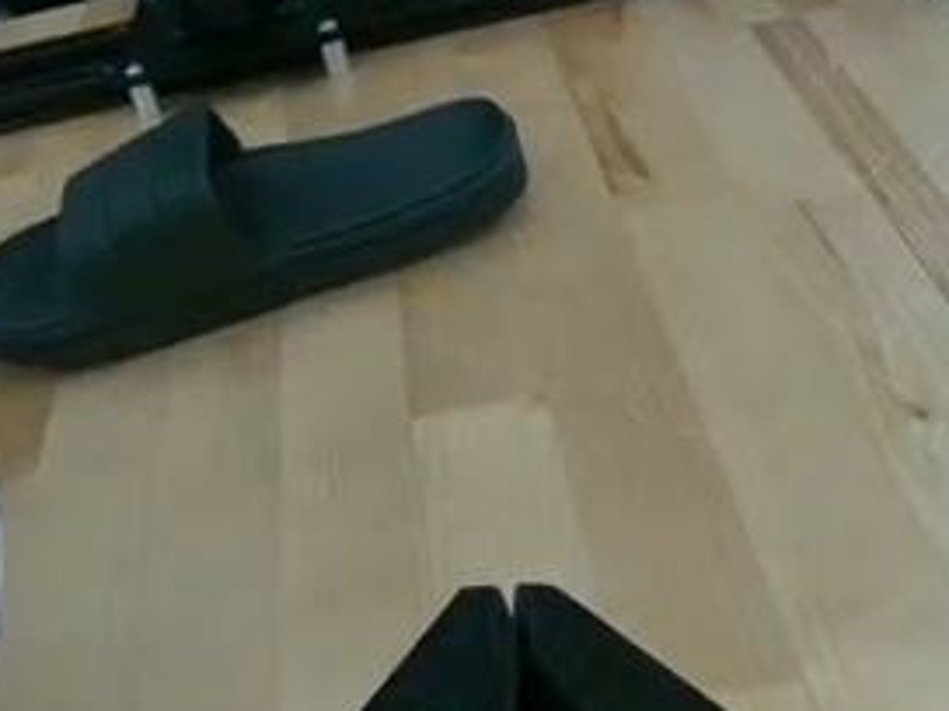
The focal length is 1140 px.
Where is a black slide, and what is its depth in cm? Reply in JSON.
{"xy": [200, 231], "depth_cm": 42.6}
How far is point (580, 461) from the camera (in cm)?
36.6
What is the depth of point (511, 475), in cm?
36.8
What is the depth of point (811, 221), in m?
0.433
